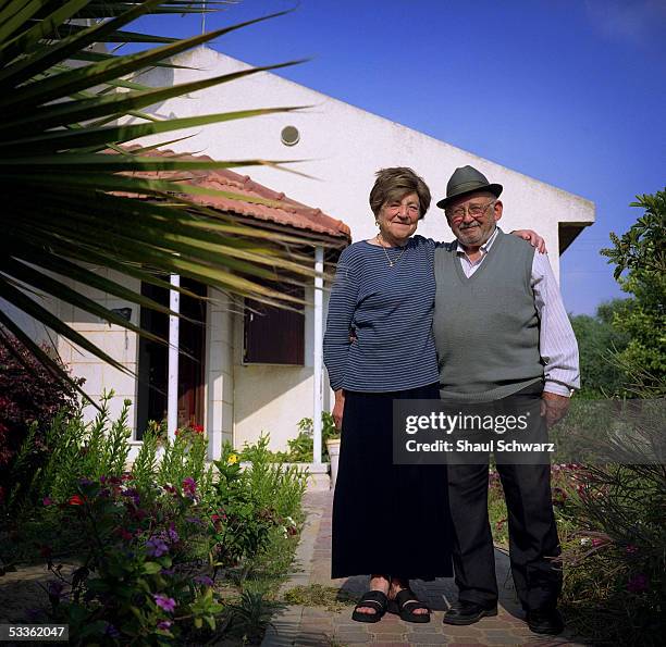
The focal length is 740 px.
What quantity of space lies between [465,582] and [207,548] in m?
1.37

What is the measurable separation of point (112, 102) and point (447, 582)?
344 cm

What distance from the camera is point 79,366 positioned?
955cm

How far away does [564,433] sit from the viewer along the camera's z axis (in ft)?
10.3

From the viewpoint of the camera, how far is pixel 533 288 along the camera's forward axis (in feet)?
10.9

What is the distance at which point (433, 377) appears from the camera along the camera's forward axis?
3.36 metres

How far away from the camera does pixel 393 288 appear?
11.1ft

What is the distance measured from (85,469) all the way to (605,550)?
352cm

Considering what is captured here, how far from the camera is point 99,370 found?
9492 mm

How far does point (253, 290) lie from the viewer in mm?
1653

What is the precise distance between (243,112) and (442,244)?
230 centimetres

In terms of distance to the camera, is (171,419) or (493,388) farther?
(171,419)

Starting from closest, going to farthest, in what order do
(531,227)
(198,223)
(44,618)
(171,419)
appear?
(198,223)
(44,618)
(171,419)
(531,227)

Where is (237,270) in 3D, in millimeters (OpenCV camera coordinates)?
(-200, -112, 1561)

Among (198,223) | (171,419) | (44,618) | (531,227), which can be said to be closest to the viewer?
(198,223)

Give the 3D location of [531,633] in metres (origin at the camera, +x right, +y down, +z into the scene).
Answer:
(0.83, 1.29, 3.09)

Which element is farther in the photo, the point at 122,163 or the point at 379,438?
the point at 379,438

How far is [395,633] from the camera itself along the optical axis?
313cm

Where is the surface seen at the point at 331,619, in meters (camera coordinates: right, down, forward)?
(-0.01, 1.33, 3.33)

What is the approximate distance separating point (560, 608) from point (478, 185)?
195 cm

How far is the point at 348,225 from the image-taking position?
35.6 ft

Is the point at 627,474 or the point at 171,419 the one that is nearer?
the point at 627,474

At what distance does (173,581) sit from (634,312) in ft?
12.1
